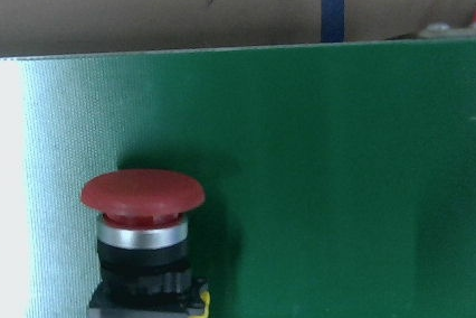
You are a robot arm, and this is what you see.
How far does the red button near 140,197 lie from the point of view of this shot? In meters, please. 0.157 m from the camera.
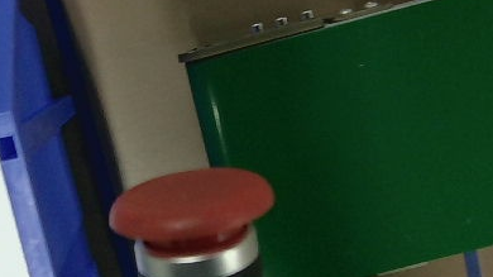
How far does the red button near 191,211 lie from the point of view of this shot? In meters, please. 0.130 m from the camera.
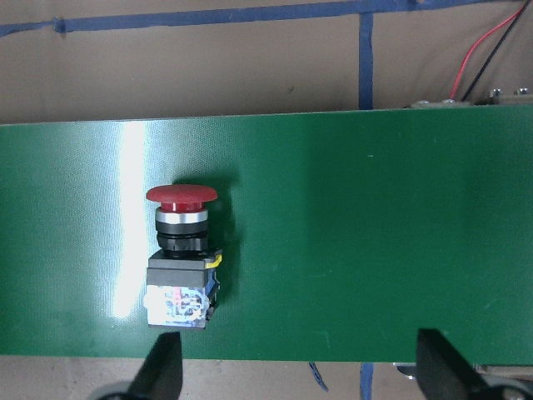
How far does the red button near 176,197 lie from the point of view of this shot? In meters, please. 0.212 m from the camera.
